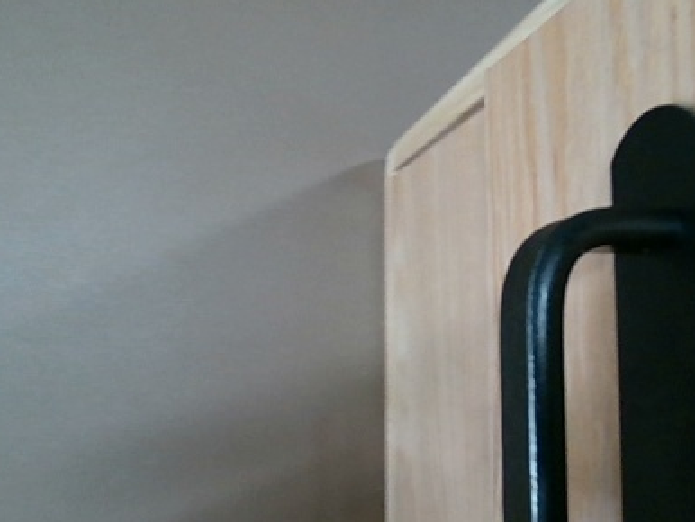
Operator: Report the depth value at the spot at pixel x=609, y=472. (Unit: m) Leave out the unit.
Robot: 0.15
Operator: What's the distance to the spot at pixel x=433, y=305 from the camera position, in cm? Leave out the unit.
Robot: 29
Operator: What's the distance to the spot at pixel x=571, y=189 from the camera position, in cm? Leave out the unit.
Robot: 18
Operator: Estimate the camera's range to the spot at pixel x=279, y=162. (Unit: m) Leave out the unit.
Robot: 0.37
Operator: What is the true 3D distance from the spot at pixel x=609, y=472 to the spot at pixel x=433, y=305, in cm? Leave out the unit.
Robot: 15
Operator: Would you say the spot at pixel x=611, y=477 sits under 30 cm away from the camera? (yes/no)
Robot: yes
